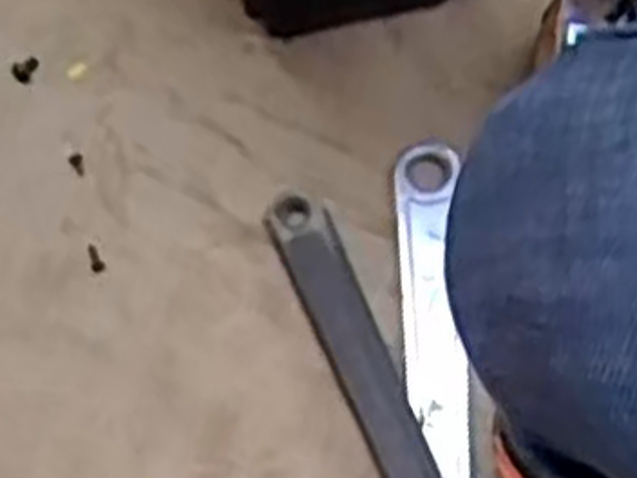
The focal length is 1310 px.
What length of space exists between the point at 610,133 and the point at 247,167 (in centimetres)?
52.1

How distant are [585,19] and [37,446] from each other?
1.319 ft

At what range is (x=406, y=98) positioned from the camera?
0.787 metres

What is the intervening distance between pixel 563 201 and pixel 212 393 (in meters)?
0.486

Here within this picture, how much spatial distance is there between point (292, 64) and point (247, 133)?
4.9 centimetres

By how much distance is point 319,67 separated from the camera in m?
0.783

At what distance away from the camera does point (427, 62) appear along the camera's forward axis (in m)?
0.793

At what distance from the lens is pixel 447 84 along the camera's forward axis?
31.13 inches

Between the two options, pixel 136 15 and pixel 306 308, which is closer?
pixel 306 308

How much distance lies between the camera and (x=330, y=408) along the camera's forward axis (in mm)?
705

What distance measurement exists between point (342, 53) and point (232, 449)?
0.801ft

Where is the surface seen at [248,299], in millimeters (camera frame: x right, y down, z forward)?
(-39, 34, 737)

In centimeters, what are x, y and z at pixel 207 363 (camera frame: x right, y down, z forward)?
(-6.2, 6.9, 72.8)

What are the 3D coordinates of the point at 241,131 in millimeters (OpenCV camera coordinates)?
(-45, -62, 779)

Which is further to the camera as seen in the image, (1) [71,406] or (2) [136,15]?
(2) [136,15]

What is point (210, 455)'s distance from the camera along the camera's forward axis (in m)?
0.711

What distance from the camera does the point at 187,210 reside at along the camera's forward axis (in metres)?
0.758

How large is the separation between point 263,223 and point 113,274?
3.53 inches

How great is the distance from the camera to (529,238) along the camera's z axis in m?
0.264

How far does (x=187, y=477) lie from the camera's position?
70.8 cm
